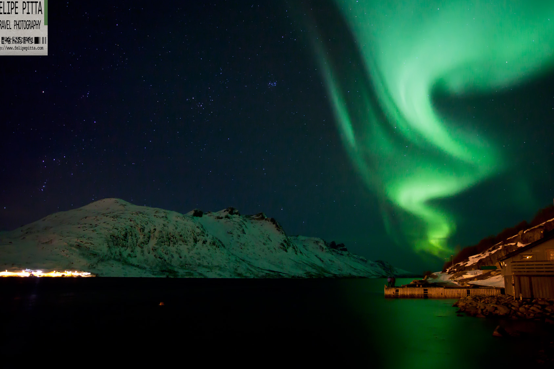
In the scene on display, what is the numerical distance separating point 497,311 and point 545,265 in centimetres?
717

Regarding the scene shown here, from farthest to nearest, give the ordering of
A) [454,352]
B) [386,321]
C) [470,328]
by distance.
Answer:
[386,321] → [470,328] → [454,352]

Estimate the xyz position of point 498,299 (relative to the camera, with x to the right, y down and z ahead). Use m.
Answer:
(26.09, 13.58, 41.93)

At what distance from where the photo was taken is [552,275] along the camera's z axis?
119ft

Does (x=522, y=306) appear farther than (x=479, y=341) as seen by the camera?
Yes

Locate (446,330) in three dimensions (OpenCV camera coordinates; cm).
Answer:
(1444, 1244, 3037)

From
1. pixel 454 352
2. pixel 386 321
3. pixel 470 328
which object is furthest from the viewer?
pixel 386 321

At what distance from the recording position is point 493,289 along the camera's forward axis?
170 feet

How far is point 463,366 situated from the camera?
63.1 feet

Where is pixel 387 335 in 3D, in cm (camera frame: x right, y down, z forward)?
(916, 1250, 2963)

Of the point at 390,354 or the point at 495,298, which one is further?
the point at 495,298

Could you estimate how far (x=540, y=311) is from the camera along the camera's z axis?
30.9 m

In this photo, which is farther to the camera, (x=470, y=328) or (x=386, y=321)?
(x=386, y=321)

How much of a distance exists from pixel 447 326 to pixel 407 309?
15.4 meters

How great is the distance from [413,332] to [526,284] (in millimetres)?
17094

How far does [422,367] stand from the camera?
19.6 meters

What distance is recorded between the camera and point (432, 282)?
69.5 meters

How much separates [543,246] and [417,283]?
30.9 metres

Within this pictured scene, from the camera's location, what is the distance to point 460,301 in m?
46.8

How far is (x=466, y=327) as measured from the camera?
1211 inches

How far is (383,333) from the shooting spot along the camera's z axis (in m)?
30.4

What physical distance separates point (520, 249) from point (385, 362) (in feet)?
100

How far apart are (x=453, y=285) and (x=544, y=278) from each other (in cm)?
2725
